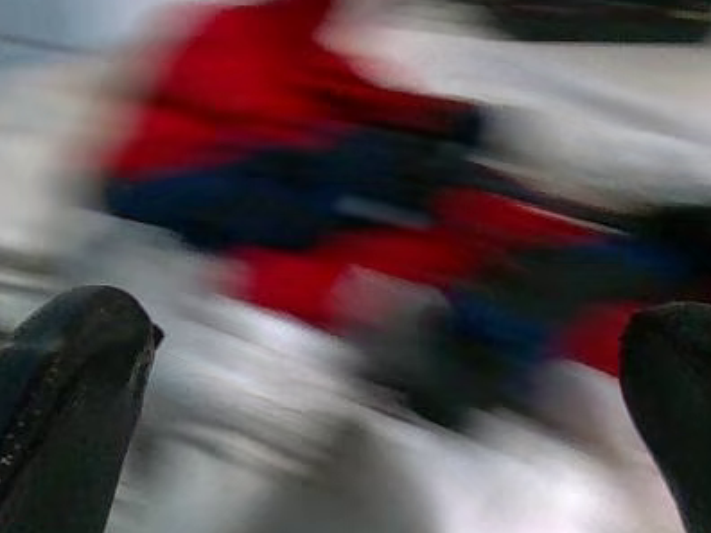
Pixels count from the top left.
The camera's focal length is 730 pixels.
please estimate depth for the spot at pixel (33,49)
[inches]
Maybe 13 inches.
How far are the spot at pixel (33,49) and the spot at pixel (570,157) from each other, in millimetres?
Roughly 254 millimetres in a straight line.
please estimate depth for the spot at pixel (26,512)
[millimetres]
Somewhere near 63 millimetres.
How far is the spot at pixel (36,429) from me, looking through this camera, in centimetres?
Roughly 6 centimetres.
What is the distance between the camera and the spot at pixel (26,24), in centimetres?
The depth is 33 centimetres.
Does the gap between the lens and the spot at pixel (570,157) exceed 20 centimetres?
yes
